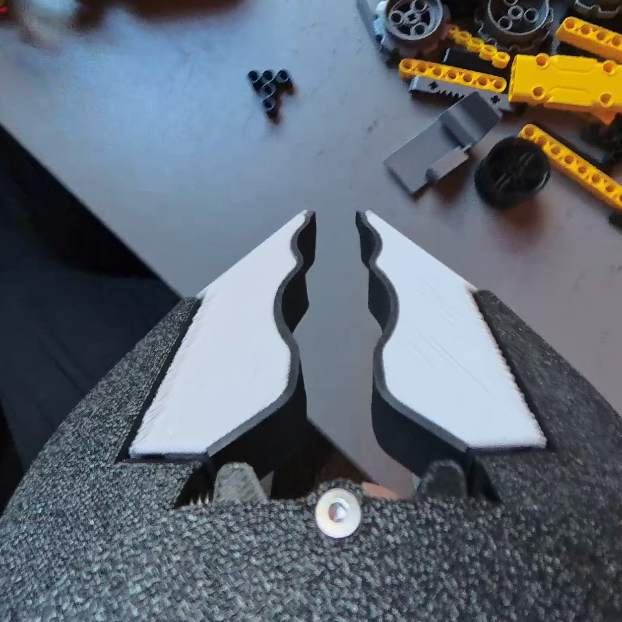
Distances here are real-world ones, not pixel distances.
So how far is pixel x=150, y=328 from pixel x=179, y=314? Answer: about 225 millimetres
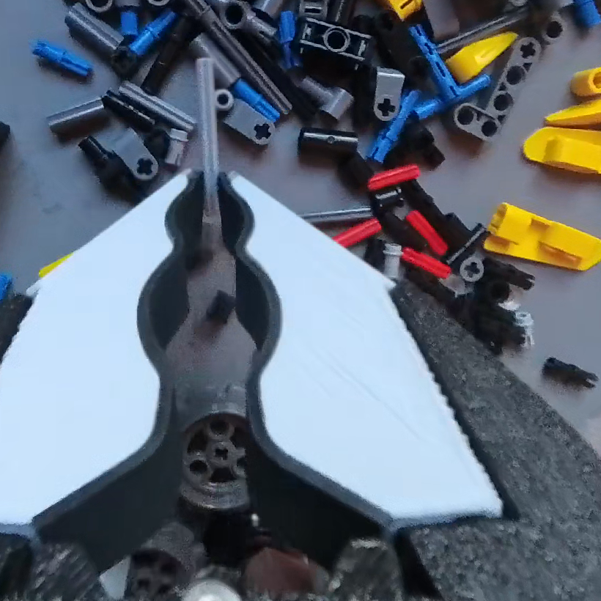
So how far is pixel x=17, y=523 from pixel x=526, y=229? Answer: about 162 millimetres
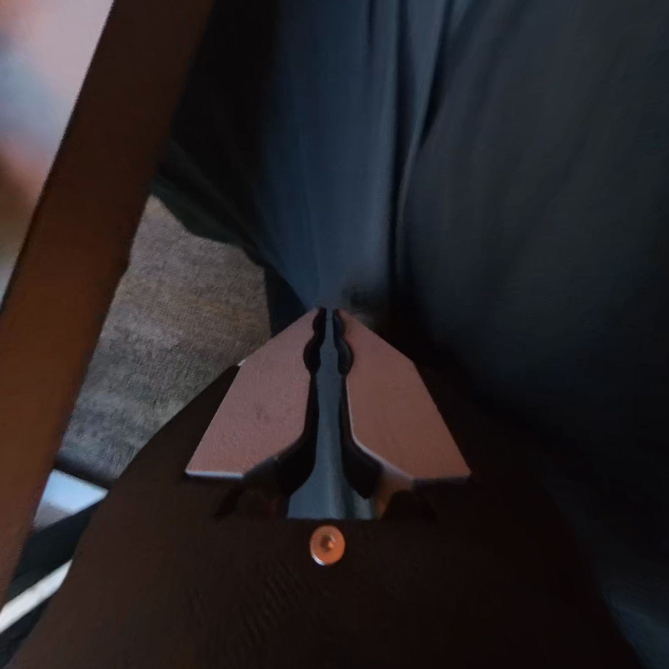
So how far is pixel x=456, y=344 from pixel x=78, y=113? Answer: about 138 millimetres
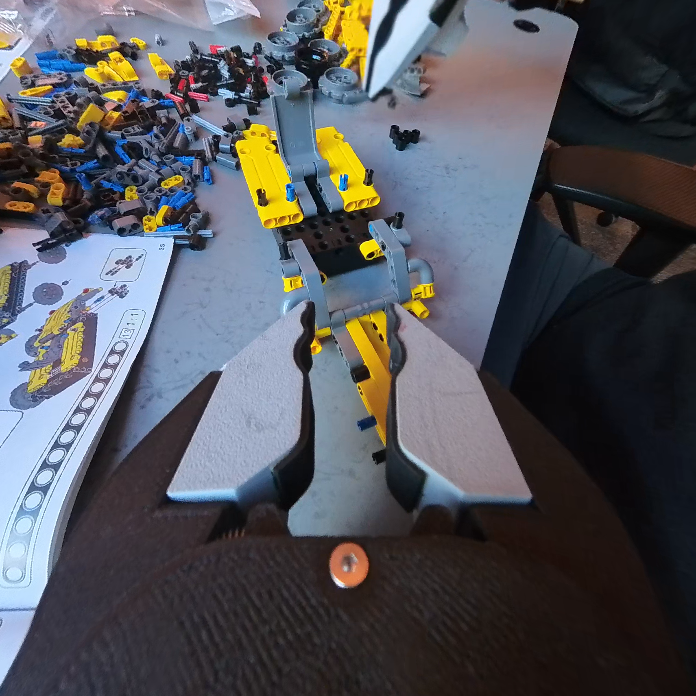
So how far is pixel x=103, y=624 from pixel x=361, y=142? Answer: about 308 millimetres
